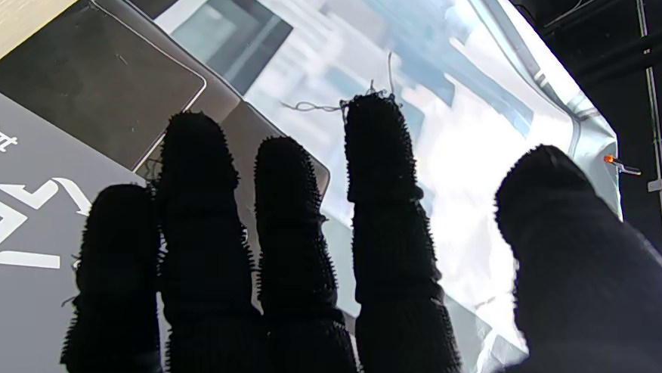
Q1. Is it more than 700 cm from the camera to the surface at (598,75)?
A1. no

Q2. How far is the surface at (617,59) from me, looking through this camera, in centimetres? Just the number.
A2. 285.2

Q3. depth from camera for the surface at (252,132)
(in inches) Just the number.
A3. 22.4

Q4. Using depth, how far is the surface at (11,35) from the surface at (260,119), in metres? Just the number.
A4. 0.293

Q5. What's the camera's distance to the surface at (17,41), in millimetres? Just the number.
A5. 370

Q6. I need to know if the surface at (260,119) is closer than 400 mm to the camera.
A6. no

